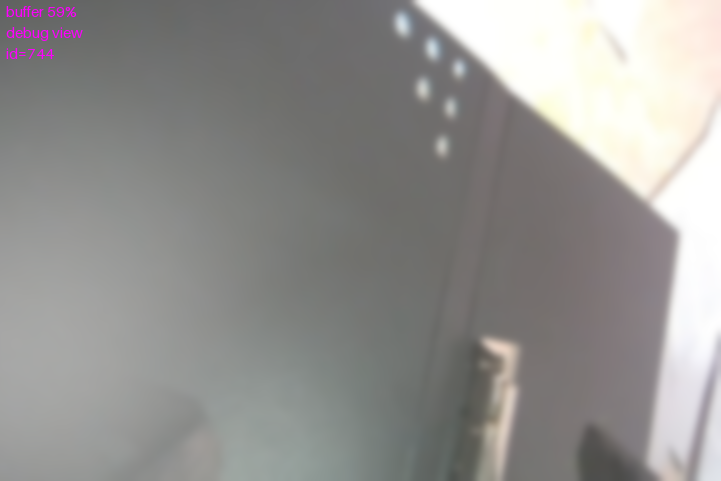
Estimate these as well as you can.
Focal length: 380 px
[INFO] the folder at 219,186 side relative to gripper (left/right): left
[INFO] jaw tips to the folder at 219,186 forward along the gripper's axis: 1.2 in
